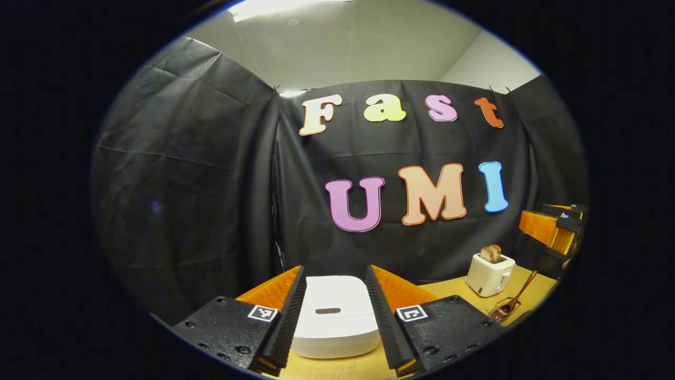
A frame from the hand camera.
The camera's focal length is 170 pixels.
Query: Find the distance between pixel x=431, y=164 and the camera. [m] Digits only.
Result: 0.678
Query: Find the distance between pixel x=264, y=162 and the camera. [m] Digits only.
Result: 0.818
Query: Find the distance between the wooden table located at x=447, y=289 and the camera. [m] Digits only.
Result: 0.470
Query: Find the distance between pixel x=326, y=118 and the camera. [m] Digits only.
Result: 0.906
Query: Find the distance between pixel x=374, y=95 and the camera. [m] Digits only.
Result: 0.818
